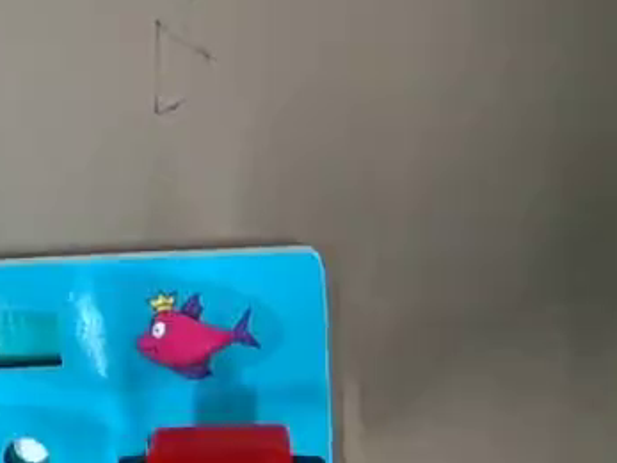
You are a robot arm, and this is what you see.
The direct distance between the blue board @ (15, 349) and the spot at (306, 22) works out to 11.1 centimeters.
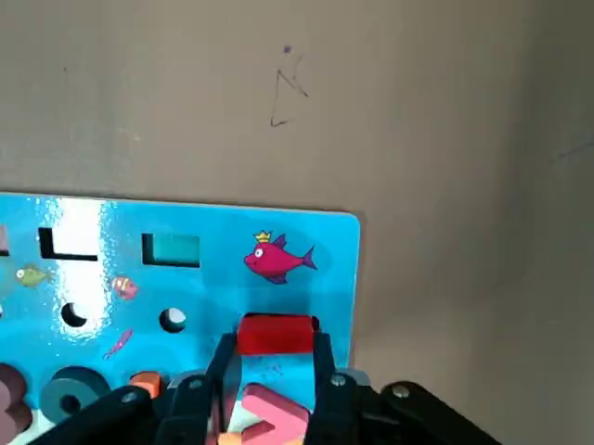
The direct distance between the red block @ (275, 334) and the spot at (514, 295) works out to 11.0 centimeters.
